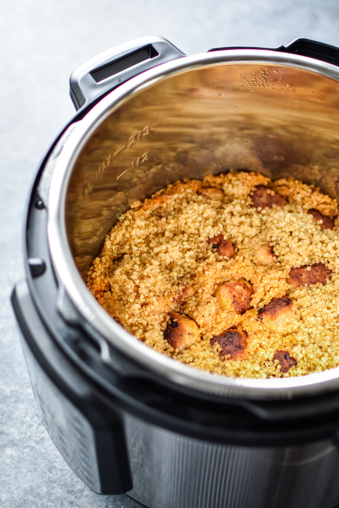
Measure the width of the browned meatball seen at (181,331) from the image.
The real width of the browned meatball seen at (181,331) is roughly 2.4 centimetres.
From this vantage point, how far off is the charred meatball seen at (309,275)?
The camera sees the charred meatball seen at (309,275) at a depth of 46.7 centimetres.
